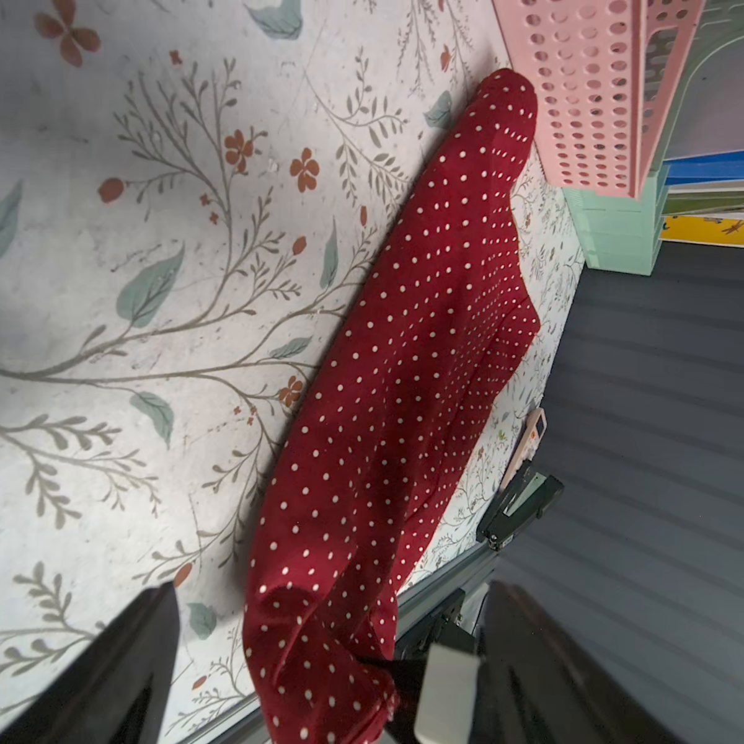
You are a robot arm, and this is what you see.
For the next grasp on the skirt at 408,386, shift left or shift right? right
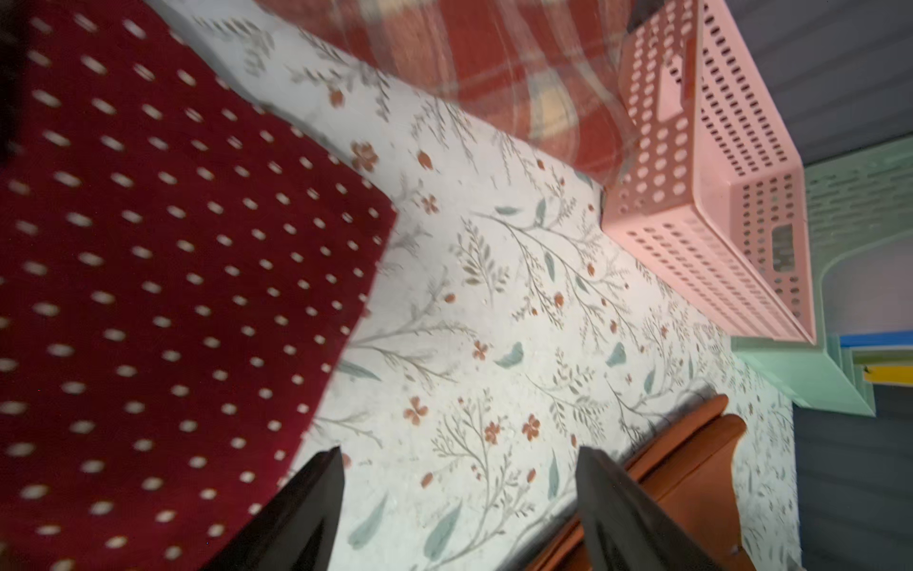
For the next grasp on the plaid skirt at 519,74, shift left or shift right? right
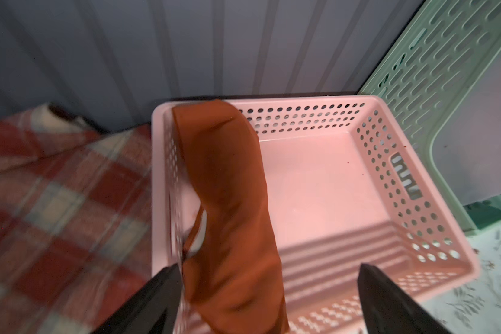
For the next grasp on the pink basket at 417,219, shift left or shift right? right
